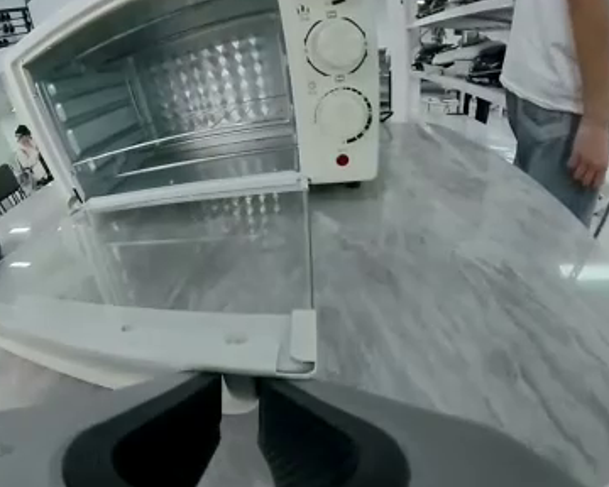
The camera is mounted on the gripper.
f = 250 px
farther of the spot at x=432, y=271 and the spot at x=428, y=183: spot at x=428, y=183
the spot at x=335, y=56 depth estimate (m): 0.200
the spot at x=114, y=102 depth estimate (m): 0.333
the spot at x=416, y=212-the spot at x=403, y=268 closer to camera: spot at x=403, y=268
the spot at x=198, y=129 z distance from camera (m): 0.454
